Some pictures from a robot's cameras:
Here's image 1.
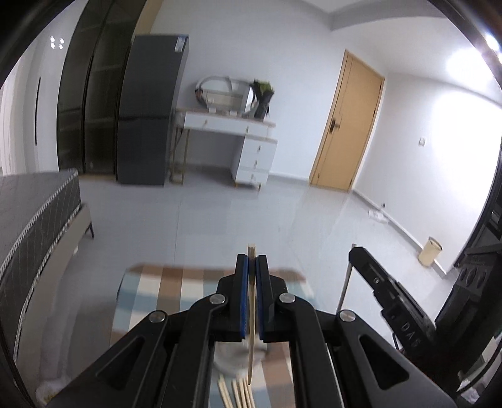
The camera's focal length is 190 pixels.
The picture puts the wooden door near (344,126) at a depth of 2.3 metres.
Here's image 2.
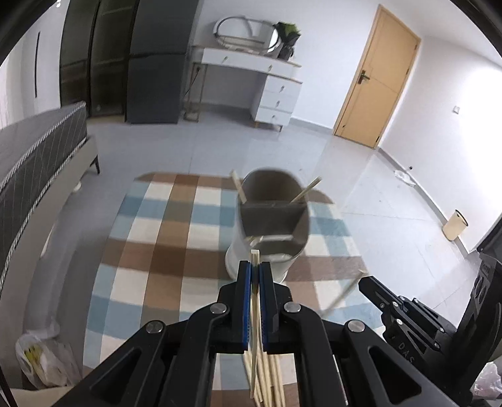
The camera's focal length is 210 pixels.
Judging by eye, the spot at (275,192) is 0.3 metres from the camera.
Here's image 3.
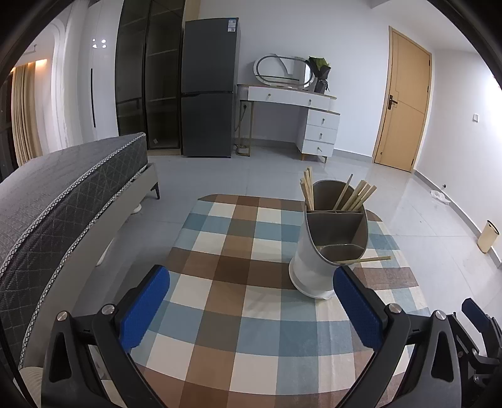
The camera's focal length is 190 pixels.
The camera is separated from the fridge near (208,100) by 1.5 metres.
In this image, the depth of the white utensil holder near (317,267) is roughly 0.3 metres.
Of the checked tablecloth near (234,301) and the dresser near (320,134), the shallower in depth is the checked tablecloth.
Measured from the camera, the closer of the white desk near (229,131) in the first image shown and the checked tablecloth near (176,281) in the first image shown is the checked tablecloth.
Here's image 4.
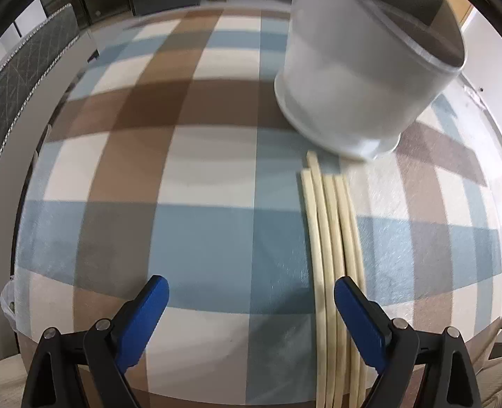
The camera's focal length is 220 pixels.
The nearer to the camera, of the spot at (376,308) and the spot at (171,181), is the spot at (376,308).
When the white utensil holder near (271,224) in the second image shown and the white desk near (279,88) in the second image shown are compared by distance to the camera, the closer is the white utensil holder.
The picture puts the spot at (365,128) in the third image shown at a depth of 2.0 metres.
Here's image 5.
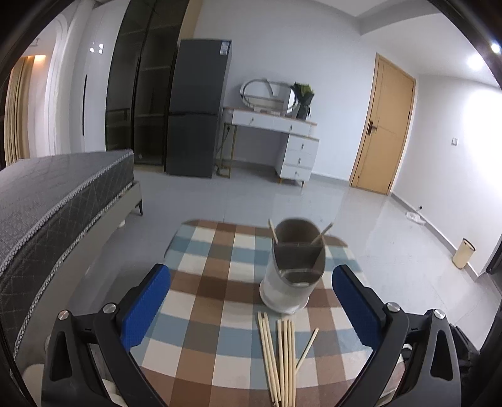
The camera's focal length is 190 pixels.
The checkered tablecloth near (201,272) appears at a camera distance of 0.4 metres.
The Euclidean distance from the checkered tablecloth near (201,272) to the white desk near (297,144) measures 1.7 metres.
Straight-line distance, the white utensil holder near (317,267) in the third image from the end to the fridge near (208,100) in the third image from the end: 1.7 metres.
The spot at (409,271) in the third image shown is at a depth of 0.3 metres.
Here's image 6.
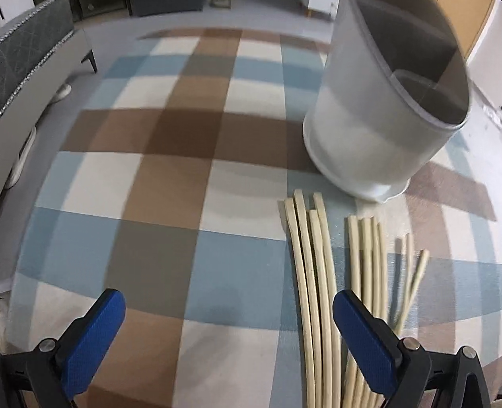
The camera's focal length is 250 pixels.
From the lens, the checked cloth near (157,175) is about 0.2 metres away.
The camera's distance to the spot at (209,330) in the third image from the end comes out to 0.1 metres.
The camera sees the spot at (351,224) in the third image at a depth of 0.3 metres.
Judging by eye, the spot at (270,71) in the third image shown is 1.7 metres from the camera.
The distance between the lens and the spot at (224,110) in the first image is 1.9 metres.
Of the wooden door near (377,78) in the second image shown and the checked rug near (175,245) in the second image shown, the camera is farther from the wooden door.
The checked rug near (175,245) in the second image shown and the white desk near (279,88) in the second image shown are 1.7 metres apart.
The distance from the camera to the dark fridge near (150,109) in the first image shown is 1.3 metres.
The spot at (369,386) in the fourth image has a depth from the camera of 0.1 metres.
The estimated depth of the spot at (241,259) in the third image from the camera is 0.4 metres.
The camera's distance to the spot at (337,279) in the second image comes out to 0.4 metres.
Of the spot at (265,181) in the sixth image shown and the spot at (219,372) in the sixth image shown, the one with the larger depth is the spot at (265,181) in the sixth image shown.
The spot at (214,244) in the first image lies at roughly 1.2 metres from the camera.
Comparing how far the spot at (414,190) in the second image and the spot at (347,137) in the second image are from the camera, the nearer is the spot at (414,190) in the second image.
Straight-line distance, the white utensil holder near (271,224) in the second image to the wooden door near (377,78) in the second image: 2.9 metres.
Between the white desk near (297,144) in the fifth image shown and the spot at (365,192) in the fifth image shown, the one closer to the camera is the white desk near (297,144) in the fifth image shown.
